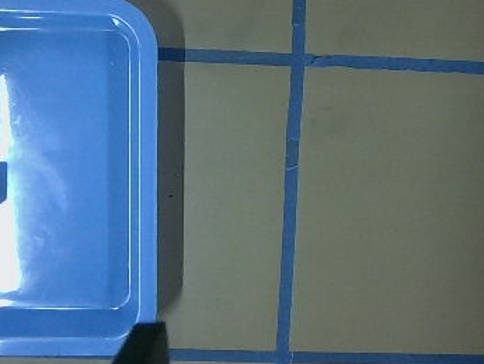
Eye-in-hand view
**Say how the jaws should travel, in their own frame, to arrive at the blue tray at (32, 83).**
22.5 centimetres left, 3.5 centimetres up, 32.9 centimetres forward

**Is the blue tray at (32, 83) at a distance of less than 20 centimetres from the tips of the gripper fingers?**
no

